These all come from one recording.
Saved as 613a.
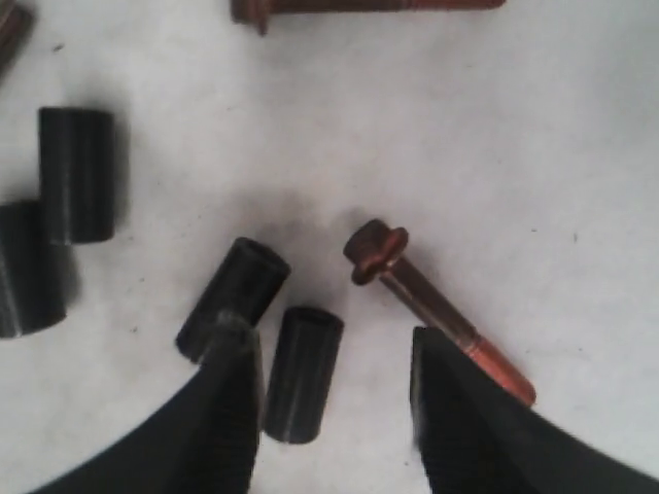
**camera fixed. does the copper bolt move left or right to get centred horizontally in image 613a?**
left

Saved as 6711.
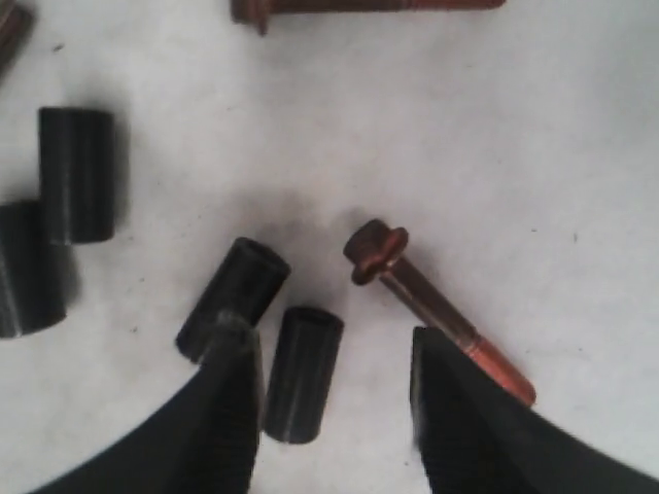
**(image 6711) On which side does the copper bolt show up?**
right

